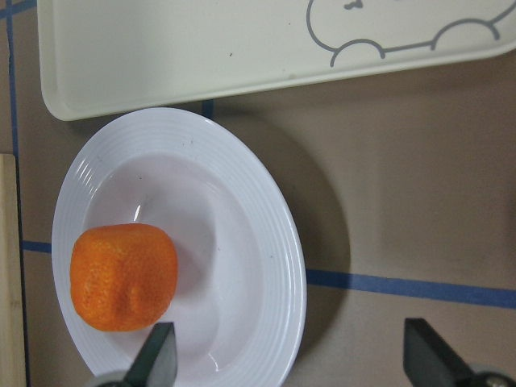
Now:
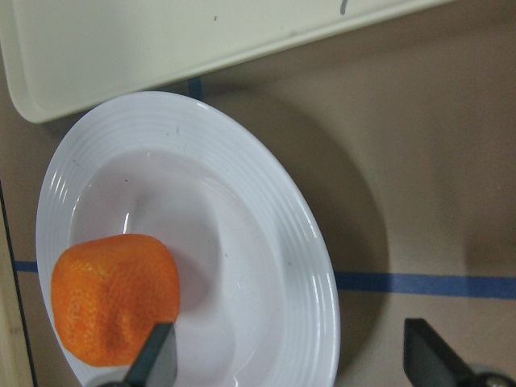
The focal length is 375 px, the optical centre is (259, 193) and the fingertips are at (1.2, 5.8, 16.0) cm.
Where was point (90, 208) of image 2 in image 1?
[106, 199]
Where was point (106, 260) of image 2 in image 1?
[123, 241]
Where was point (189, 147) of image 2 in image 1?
[200, 157]
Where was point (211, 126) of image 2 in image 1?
[219, 142]
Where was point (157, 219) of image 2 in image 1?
[163, 213]
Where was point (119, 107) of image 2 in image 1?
[143, 118]
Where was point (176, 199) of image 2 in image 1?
[181, 198]
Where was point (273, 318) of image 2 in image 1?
[253, 302]
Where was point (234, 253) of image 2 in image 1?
[226, 248]
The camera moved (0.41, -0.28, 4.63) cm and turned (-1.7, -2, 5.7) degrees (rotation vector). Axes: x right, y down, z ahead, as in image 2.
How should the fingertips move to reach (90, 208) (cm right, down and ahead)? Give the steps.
Match in image 1: (106, 199)
Lens distortion: small
Corrected for the turn = (106, 199) rotated by (1.7, 2, -5.7) degrees = (122, 202)
Parallax in x = 122 - 90 = 32 px
Pixels from centre = 122 - 259 = -137 px
Depth = (focal length × move right - pixels from centre × move ahead) / parallax = (375 × 0.41 - (-137) × 4.63) / 32 = (153.75 - (-634.31)) / 32 = 788.06 / 32 = 24.6 cm
Right of the camera = (x - centre x) × depth / focal length = (90 - 259) × 24.6 / 375 = -11.1 cm
Down from the camera = (y - centre y) × depth / focal length = (208 - 193) × 24.6 / 375 = 1.0 cm
From the fingertips = (right, down, depth) - fingertips = (-11.1, 1.0, 24.6) - (1.2, 5.8, 16.0) = (-12.3, -4.8, 8.6) cm
If I closed now, would that point be between the fingertips? no
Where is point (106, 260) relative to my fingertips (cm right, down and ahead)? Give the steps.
Match in image 1: (123, 241)
Lens distortion: small
Corrected for the turn = (123, 241) rotated by (1.7, 2, -5.7) degrees = (143, 242)
Parallax in x = 143 - 106 = 37 px
Pixels from centre = 143 - 259 = -116 px
Depth = (focal length × move right - pixels from centre × move ahead) / parallax = (375 × 0.41 - (-116) × 4.63) / 37 = (153.75 - (-537.08)) / 37 = 690.83 / 37 = 18.7 cm
Right of the camera = (x - centre x) × depth / focal length = (106 - 259) × 18.7 / 375 = -7.6 cm
Down from the camera = (y - centre y) × depth / focal length = (260 - 193) × 18.7 / 375 = 3.3 cm
From the fingertips = (right, down, depth) - fingertips = (-7.6, 3.3, 18.7) - (1.2, 5.8, 16.0) = (-8.8, -2.5, 2.7) cm
If I closed now, would that point be between the fingertips? no
